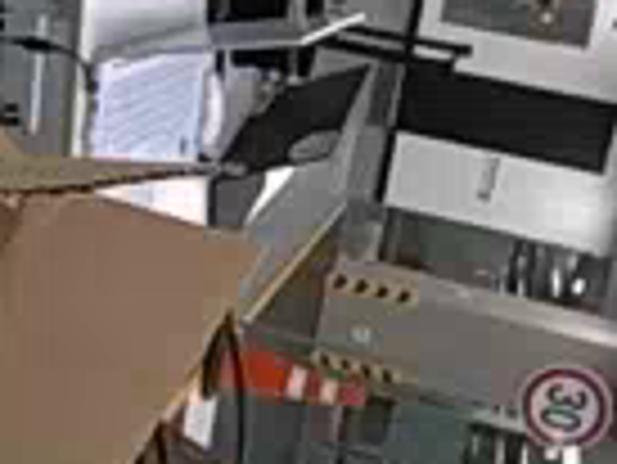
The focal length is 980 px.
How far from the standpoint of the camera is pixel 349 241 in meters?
9.73

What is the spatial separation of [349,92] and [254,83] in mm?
177

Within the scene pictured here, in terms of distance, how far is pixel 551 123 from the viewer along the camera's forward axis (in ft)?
32.35

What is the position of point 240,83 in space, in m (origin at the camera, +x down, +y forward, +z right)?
(-0.252, 1.633, -0.115)

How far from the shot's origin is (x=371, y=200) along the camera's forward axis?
10317 millimetres

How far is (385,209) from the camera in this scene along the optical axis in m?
10.34

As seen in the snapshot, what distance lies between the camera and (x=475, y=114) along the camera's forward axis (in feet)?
32.83

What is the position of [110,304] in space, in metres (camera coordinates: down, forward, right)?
(0.019, 0.262, -0.053)

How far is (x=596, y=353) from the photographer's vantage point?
7.85m

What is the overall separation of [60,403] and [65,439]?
0.056ft

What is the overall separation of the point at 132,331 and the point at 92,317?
0.01 metres

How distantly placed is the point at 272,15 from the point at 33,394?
4.280ft

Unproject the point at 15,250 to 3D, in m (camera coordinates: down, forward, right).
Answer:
(0.004, 0.240, -0.072)

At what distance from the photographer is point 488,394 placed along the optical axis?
804.1cm

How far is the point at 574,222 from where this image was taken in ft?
32.61

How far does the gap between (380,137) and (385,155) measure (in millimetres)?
204

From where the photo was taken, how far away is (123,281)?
0.26 metres
